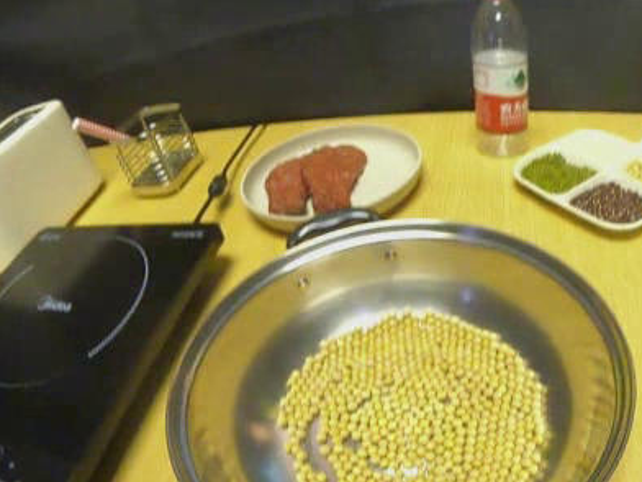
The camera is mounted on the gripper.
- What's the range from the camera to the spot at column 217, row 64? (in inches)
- roughly 29.3 in
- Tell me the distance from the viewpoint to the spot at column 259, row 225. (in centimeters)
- roughly 55.0 cm
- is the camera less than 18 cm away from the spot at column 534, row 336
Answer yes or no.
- no
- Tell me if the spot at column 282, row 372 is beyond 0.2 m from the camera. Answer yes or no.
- yes
